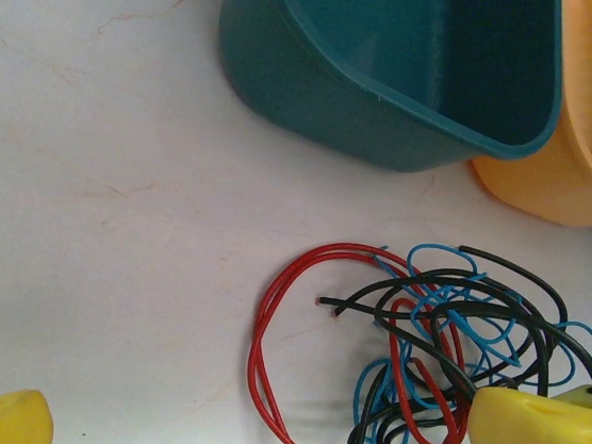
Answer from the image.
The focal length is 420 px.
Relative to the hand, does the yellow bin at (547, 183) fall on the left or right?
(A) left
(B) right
(B)

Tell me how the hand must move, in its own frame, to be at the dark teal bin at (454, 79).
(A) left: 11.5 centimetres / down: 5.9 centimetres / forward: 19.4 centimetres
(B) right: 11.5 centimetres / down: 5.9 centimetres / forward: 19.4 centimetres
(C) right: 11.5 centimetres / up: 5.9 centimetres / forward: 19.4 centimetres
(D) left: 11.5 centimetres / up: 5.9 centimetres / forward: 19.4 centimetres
(C)

